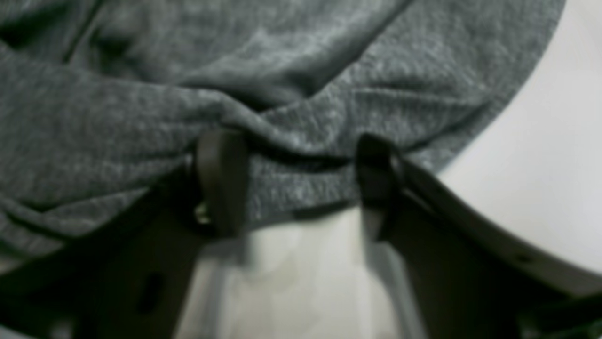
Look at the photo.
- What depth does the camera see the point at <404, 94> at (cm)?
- 10.0 cm
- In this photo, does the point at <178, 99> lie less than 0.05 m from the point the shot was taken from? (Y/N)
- N
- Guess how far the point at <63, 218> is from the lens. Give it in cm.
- 10.4 cm
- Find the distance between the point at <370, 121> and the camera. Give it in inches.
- 4.0 in
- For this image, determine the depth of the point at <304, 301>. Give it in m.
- 0.113 m
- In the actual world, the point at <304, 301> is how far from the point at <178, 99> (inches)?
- 3.9 in
